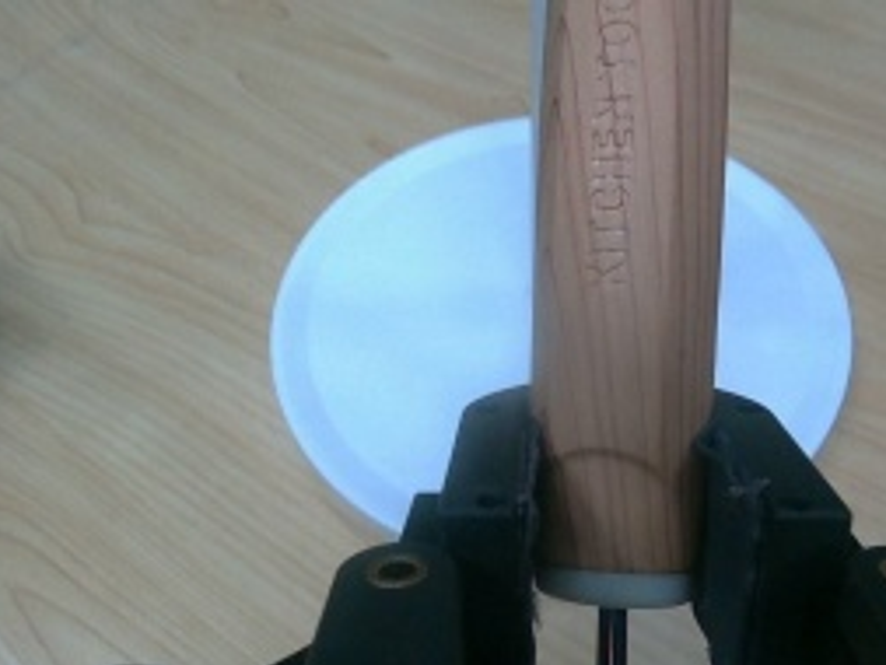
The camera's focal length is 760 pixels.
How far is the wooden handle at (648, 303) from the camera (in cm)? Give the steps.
True span: about 2.2 cm
Edge pixels: (535, 300), (717, 306)
Span in the image = sqrt((717 - 535)^2 + (306 - 300)^2) = 182 px
Depth = focal length * true span / span in the image = 760 * 2.2 / 182 = 9.2 cm
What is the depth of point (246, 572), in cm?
24.1
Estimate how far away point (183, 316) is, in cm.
29.8
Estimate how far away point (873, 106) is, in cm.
34.8
